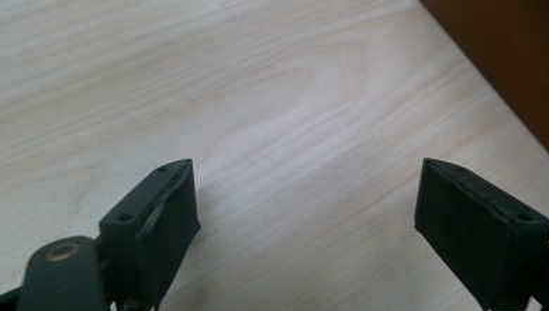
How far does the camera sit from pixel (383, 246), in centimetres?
11.8 cm.

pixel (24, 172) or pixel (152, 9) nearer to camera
Pixel (24, 172).

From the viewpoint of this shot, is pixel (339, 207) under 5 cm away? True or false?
False.

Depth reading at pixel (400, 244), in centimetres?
11.9 cm.

